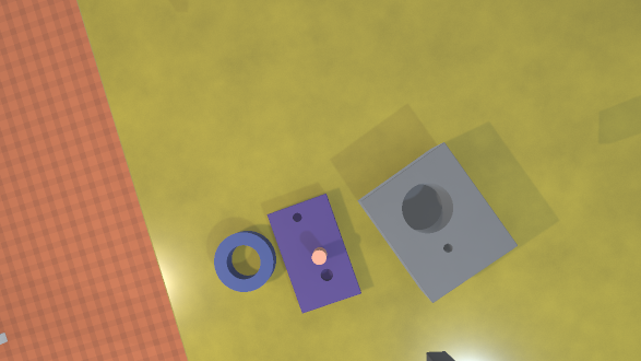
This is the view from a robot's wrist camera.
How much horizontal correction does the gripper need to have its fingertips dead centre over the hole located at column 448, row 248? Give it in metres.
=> 0.116
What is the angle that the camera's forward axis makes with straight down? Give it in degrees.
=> 3
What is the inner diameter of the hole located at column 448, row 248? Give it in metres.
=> 0.008
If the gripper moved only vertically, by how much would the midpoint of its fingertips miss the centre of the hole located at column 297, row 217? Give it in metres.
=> 0.047
